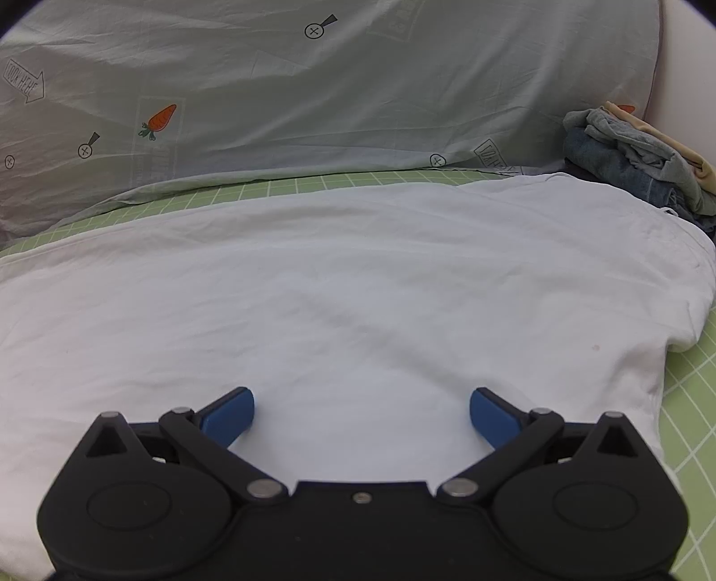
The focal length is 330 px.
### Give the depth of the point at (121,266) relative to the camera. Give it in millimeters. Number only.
221

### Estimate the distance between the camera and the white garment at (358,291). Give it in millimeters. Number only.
199

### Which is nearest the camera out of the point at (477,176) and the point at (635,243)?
point at (635,243)

